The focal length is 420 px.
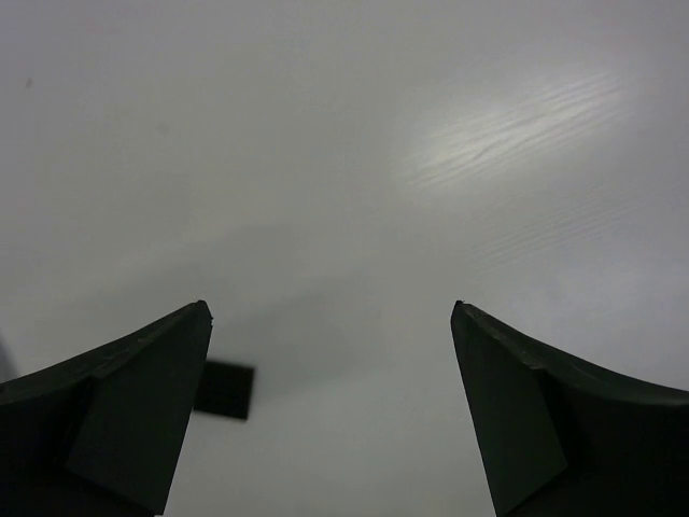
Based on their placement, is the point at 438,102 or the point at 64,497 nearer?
the point at 64,497

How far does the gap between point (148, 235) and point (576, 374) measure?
0.33 metres

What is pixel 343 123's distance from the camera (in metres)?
0.32

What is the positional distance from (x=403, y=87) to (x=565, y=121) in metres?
0.12

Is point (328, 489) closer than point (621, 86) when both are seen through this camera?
No

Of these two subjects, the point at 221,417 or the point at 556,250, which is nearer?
the point at 556,250

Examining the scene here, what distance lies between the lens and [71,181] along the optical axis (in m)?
0.33

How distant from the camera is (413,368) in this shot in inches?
13.45

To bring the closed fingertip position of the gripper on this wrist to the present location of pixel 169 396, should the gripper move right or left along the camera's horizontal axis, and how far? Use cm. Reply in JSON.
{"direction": "left", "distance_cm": 4.3}

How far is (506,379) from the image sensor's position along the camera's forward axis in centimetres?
10.0

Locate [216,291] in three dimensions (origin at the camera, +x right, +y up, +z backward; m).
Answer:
(-0.106, -0.026, -0.338)

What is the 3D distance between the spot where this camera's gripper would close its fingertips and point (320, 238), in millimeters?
183

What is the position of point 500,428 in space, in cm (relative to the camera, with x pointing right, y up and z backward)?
(3.8, -4.2, -10.5)

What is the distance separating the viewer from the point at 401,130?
31.4 cm

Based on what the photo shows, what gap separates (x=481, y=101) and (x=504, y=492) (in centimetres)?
27.6

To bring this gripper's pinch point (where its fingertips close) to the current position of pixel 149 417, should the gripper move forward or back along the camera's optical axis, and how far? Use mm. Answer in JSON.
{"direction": "back", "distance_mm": 46}

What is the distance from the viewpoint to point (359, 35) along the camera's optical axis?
0.30 metres

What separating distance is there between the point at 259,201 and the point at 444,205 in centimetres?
14.1

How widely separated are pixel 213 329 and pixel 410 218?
181mm

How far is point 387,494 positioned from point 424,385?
10.6cm

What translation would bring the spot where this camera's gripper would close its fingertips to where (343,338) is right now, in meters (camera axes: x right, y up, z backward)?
(0.003, -0.046, -0.191)

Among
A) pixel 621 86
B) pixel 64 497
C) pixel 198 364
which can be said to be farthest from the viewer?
pixel 621 86

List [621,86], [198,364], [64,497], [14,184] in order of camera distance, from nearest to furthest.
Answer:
[64,497] → [198,364] → [621,86] → [14,184]

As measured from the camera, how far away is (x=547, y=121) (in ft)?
1.01

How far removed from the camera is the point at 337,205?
32.4 centimetres

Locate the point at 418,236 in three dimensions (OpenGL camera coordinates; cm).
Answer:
(5.4, 1.7, -32.5)

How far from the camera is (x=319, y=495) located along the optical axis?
0.36 m
